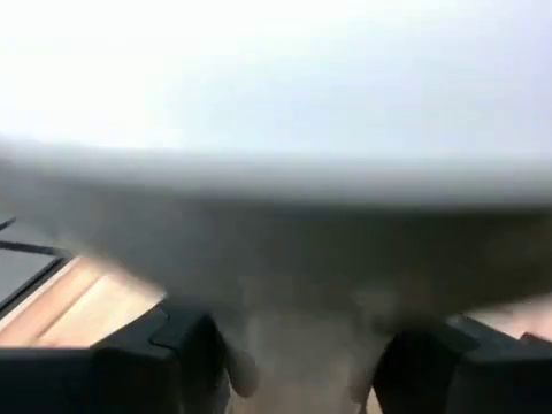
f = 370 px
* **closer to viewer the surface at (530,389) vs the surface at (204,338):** The surface at (530,389)
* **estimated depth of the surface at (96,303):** 0.327 metres
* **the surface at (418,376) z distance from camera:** 0.071 metres
